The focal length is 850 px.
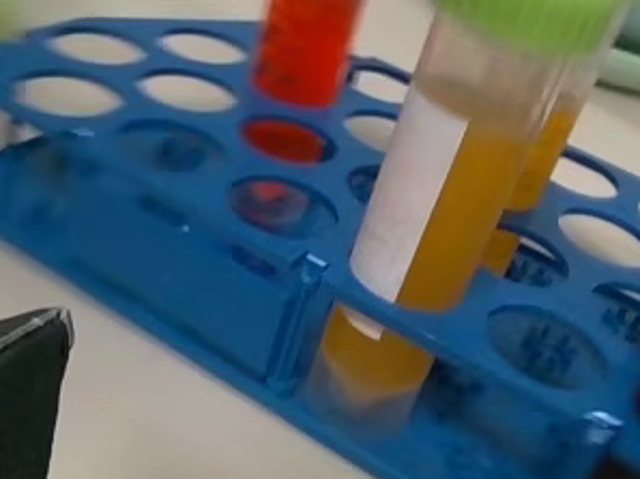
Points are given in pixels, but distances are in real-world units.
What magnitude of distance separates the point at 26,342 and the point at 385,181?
0.358 feet

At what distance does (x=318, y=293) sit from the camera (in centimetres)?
19.9

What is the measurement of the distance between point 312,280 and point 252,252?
16mm

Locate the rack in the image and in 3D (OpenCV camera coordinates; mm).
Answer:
[258,243], at (-14, 1, 197)

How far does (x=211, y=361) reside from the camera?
0.219m

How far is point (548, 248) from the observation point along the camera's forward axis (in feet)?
0.761

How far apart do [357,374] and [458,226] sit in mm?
49

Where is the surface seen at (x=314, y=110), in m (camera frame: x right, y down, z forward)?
(-0.002, -0.039, 0.262)

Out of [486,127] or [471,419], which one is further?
[471,419]

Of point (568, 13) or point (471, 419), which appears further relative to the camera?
point (471, 419)

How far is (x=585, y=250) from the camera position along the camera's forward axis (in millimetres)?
253

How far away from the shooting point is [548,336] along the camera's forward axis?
20.2cm

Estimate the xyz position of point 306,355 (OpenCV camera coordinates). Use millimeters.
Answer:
(-4, 29, 212)

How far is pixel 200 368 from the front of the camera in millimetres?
221

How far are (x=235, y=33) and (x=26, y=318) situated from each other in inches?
8.81

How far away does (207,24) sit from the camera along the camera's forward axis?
297 mm

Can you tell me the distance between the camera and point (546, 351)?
198 millimetres

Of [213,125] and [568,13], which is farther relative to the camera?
[213,125]
